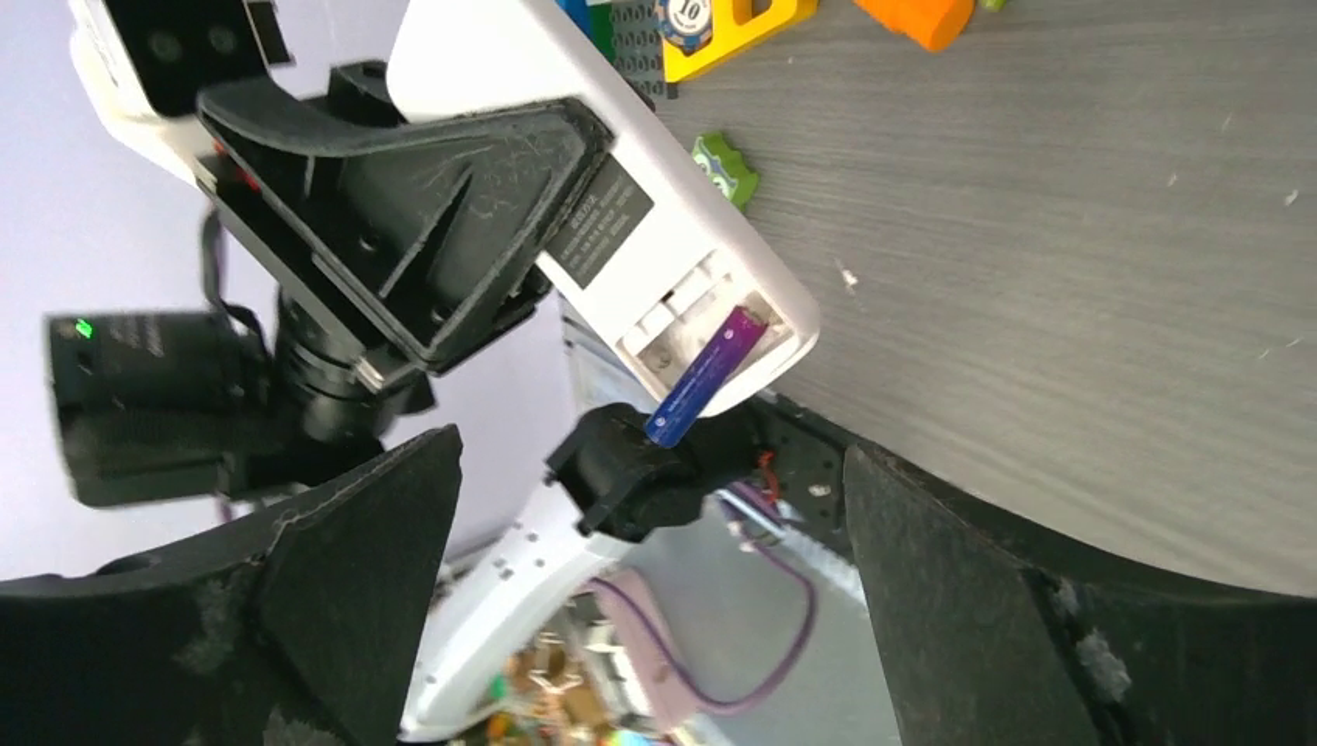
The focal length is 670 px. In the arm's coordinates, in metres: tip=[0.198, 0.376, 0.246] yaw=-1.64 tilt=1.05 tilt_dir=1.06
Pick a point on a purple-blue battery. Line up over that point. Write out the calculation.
Purple-blue battery: pixel (738, 334)
Spot straight below the gripper: (1155, 266)
Offset right in the image ≈ -0.013 m
Offset up in the image ≈ 0.015 m (measured parallel to the ground, though from here the point appears below the landing spot)
Image right, in the arm's axes = (cos(yaw), sin(yaw)) = (cos(-1.64), sin(-1.64)) = (-0.069, -0.998)
Image up, in the arm's axes = (-sin(yaw), cos(yaw)) = (0.998, -0.069)
Move = offset right * image right + offset up * image up = -0.013 * (-0.069, -0.998) + 0.015 * (0.998, -0.069) = (0.016, 0.012) m
New position = tip + move = (0.198, 0.376) + (0.016, 0.012) = (0.214, 0.388) m
Length of the move = sqrt(0.016^2 + 0.012^2) = 0.02000 m
Lined up before the move (within 0.02 m)? 0.02000 >= 0.02, so no
